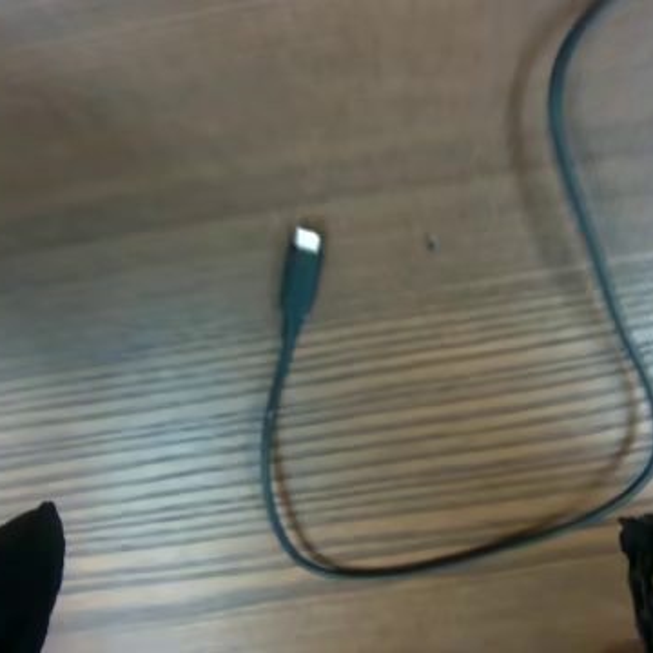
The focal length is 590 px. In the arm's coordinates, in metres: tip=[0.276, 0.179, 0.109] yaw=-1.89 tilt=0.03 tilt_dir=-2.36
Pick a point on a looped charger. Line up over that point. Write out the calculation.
Looped charger: at (296, 272)
Spot straight below the gripper: (339, 274)
Error right in the image ≈ -0.015 m
Error up in the image ≈ 0.001 m
Image right, in the arm's axes = (cos(yaw), sin(yaw)) = (cos(-1.89), sin(-1.89)) = (-0.314, -0.949)
Image up, in the arm's axes = (-sin(yaw), cos(yaw)) = (0.949, -0.314)
Move = error right × image right + error up × image up = -0.015 × (-0.314, -0.949) + 0.001 × (0.949, -0.314) = (0.006, 0.014) m
Goal = tip + move = (0.276, 0.179) + (0.006, 0.014) = (0.282, 0.193) m
Distance to move = √(0.006² + 0.014²) = 0.015 m
Lined up already (within 0.02 m)? 0.015 < 0.02, so yes
